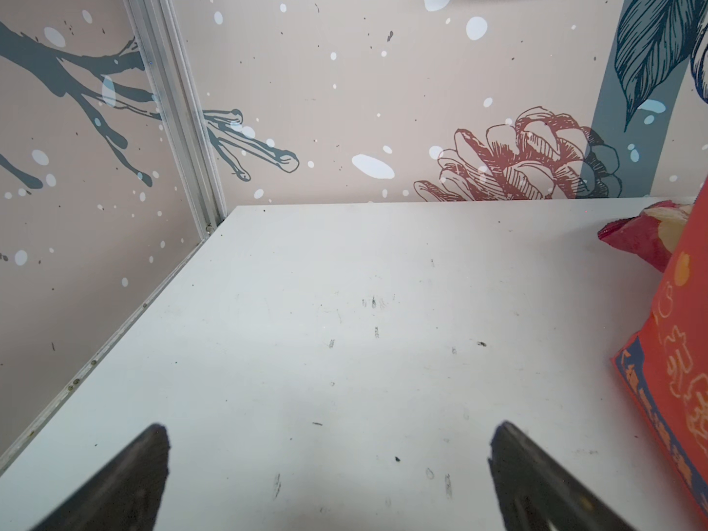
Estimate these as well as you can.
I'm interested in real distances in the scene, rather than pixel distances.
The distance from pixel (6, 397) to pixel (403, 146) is 50.0cm.
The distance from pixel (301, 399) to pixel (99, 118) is 36.2cm.
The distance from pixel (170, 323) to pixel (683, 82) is 62.7cm.
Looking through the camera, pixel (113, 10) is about 35.1cm away.
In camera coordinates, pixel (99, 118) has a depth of 34.0cm.
